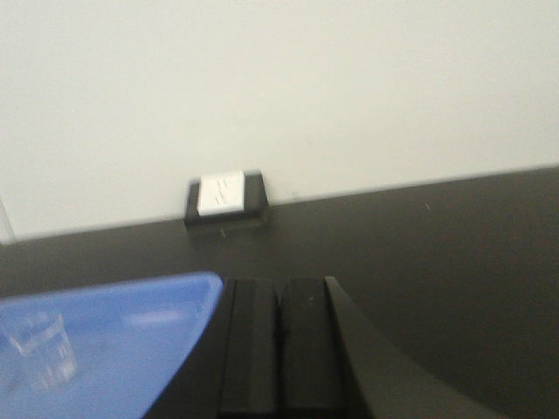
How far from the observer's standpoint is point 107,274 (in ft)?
2.236

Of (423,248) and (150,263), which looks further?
(150,263)

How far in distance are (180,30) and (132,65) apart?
11.6 cm

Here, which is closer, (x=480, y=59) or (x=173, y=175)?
(x=480, y=59)

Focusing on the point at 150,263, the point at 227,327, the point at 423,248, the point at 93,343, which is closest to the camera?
the point at 227,327

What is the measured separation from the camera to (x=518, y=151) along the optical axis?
31.15 inches

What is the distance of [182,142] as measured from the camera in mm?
857

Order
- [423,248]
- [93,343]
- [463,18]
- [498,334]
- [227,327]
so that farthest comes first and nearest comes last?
[463,18] → [423,248] → [93,343] → [498,334] → [227,327]

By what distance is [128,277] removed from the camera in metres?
0.655

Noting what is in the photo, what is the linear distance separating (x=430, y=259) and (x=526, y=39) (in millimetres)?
461

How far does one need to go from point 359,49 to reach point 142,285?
539mm

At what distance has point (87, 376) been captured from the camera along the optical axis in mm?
437

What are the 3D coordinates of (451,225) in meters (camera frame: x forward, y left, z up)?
(0.619, -0.246, -0.043)

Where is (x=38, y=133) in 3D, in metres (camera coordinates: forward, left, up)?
(0.885, 0.490, 0.128)

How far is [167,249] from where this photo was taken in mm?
739

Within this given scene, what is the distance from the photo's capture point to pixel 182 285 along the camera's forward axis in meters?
0.533

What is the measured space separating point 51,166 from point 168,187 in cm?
24.9

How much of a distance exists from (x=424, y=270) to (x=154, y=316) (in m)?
0.330

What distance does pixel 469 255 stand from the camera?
52.8 centimetres

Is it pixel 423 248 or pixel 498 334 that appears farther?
pixel 423 248

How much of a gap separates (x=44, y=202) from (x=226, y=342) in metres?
0.976

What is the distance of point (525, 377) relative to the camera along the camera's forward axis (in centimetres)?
33.3

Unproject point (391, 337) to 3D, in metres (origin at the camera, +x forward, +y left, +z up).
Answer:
(0.409, -0.107, -0.134)
